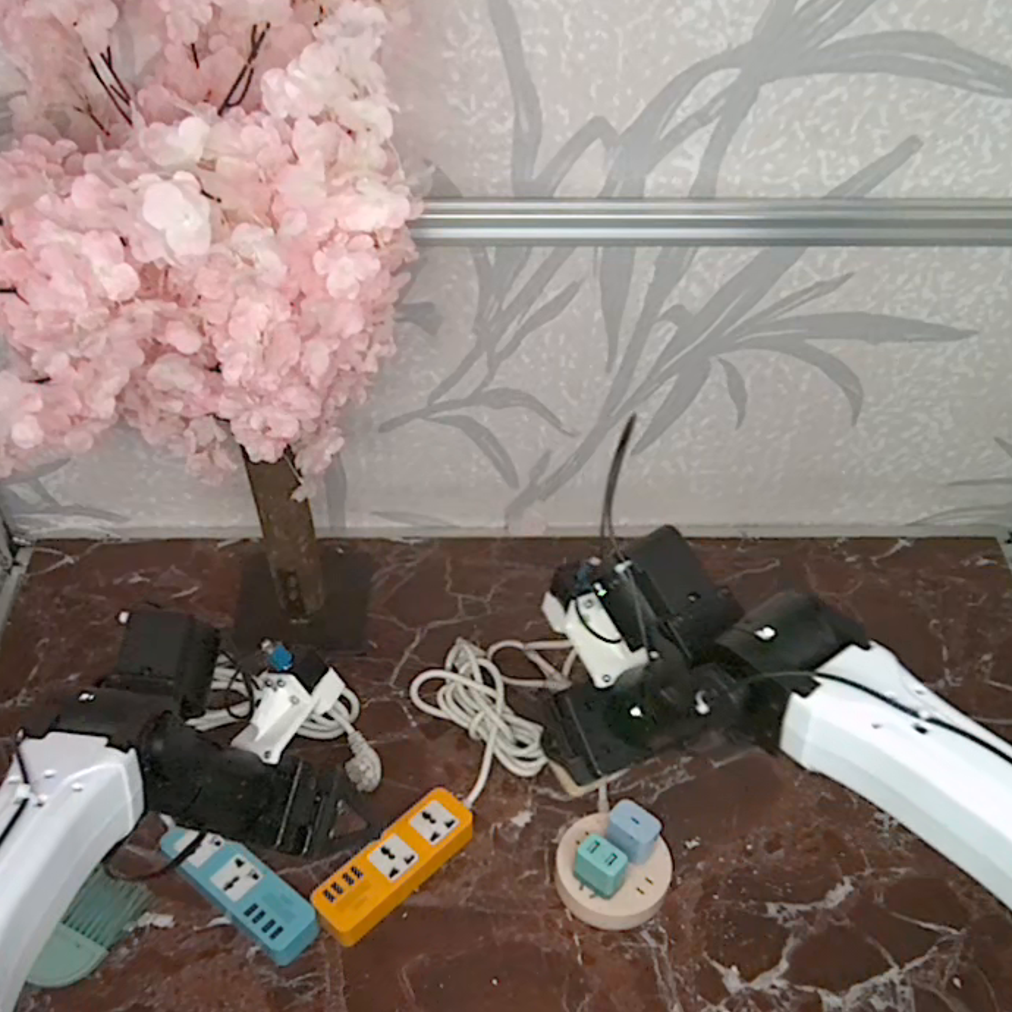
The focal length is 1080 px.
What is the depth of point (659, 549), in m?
0.648
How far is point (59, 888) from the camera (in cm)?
53.3
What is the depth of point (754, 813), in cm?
101.4
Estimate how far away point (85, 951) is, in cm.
91.6
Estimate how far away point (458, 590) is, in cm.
117.8
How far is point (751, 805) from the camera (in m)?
1.020
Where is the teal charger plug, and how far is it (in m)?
(596, 867), 0.894 m
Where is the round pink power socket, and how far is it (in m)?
(646, 889), 0.928 m
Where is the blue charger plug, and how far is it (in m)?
(632, 832), 0.922 m
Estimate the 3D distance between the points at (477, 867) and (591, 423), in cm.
49.4
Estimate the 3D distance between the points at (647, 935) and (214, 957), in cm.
37.0
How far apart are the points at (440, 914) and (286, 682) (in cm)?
29.1
